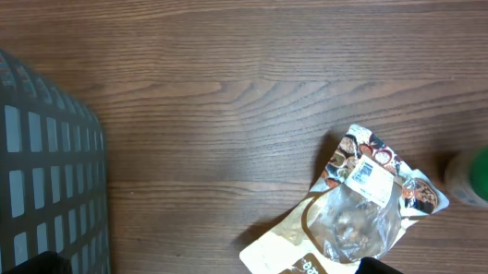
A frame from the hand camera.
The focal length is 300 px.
> If the bottle seen at (473, 175) started tipping sideways toward the white label seen at (369, 180), which side of the bottle seen at (473, 175), right or left as the camera sees it, would need a brace?
left
> Which way, leftward or rightward in the camera's view, must the bottle seen at (473, 175) be slid to knock into the white label seen at (369, 180)?
leftward
